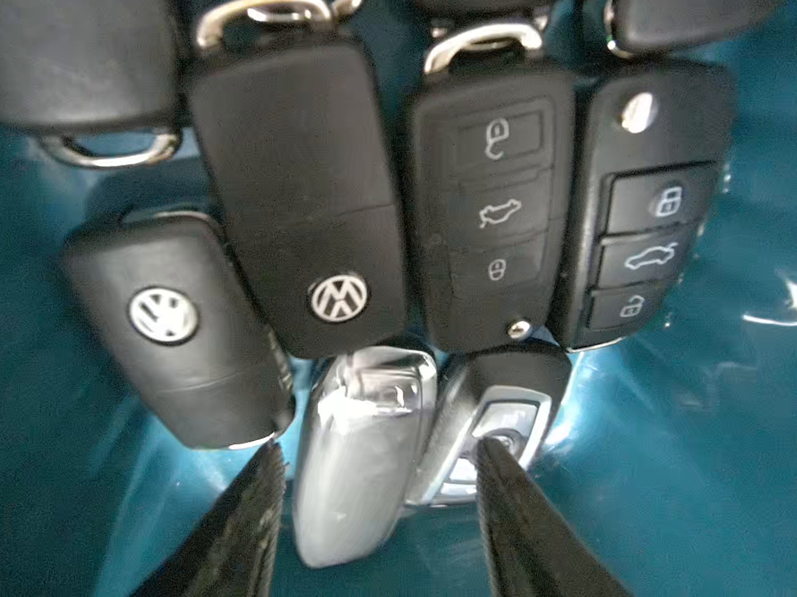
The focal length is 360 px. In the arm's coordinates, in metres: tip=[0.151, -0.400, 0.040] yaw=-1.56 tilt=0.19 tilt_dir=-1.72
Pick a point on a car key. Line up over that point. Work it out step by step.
Car key: pixel (362, 456)
Going straight down, the gripper lands at: (379, 466)
Error right in the picture: about -0.005 m
Error up in the picture: about 0.006 m
Picture right, in the arm's axes = (cos(yaw), sin(yaw)) = (cos(-1.56), sin(-1.56)) = (0.011, -1.000)
Picture up, in the arm's axes = (-sin(yaw), cos(yaw)) = (1.000, 0.011)
Move = error right * picture right + error up * picture up = -0.005 * (0.011, -1.000) + 0.006 * (1.000, 0.011) = (0.006, 0.005) m
Target = tip + move = (0.151, -0.400) + (0.006, 0.005) = (0.157, -0.395) m
Length of the move = sqrt(0.006^2 + 0.005^2) = 0.008 m
Lined up before the move (within 0.02 m)? 0.008 < 0.02, so yes
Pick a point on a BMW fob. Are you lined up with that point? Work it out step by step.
BMW fob: pixel (494, 416)
Going straight down, the gripper lands at: (379, 466)
Error right in the picture: about 0.032 m
Error up in the picture: about 0.010 m
Picture right, in the arm's axes = (cos(yaw), sin(yaw)) = (cos(-1.56), sin(-1.56)) = (0.011, -1.000)
Picture up, in the arm's axes = (-sin(yaw), cos(yaw)) = (1.000, 0.011)
Move = error right * picture right + error up * picture up = 0.032 * (0.011, -1.000) + 0.010 * (1.000, 0.011) = (0.010, -0.032) m
Target = tip + move = (0.151, -0.400) + (0.010, -0.032) = (0.161, -0.432) m
Length of the move = sqrt(0.010^2 + (-0.032)^2) = 0.034 m
Lined up (within 0.02 m)? 0.034 >= 0.02, so no
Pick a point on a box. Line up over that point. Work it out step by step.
Box: pixel (783, 232)
Going straight down, the gripper lands at: (379, 466)
Error right in the picture: about 0.081 m
Error up in the picture: about 0.060 m
Picture right, in the arm's axes = (cos(yaw), sin(yaw)) = (cos(-1.56), sin(-1.56)) = (0.011, -1.000)
Picture up, in the arm's axes = (-sin(yaw), cos(yaw)) = (1.000, 0.011)
Move = error right * picture right + error up * picture up = 0.081 * (0.011, -1.000) + 0.060 * (1.000, 0.011) = (0.061, -0.080) m
Target = tip + move = (0.151, -0.400) + (0.061, -0.080) = (0.212, -0.480) m
Length of the move = sqrt(0.061^2 + (-0.080)^2) = 0.101 m
Lined up before the move (within 0.02 m)? 0.101 >= 0.02, so no
